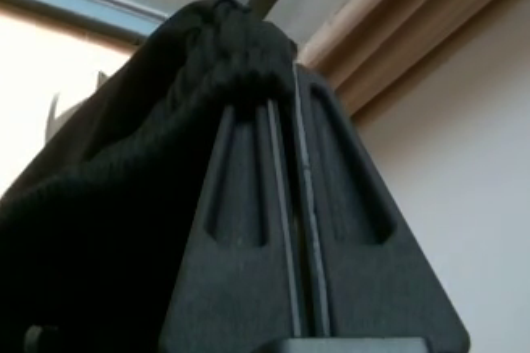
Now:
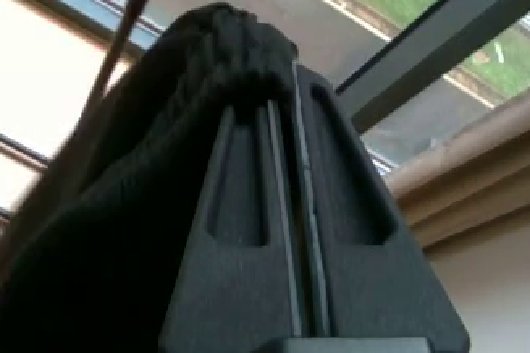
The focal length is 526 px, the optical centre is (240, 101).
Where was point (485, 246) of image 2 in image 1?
[391, 115]
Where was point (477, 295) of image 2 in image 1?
[391, 160]
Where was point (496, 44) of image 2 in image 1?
out of view
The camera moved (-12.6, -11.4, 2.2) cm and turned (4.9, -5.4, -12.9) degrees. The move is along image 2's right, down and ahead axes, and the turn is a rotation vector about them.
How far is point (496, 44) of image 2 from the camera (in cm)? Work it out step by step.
Match in image 1: out of view, so can't triangulate
Depth by eye ≈ 117.1 cm
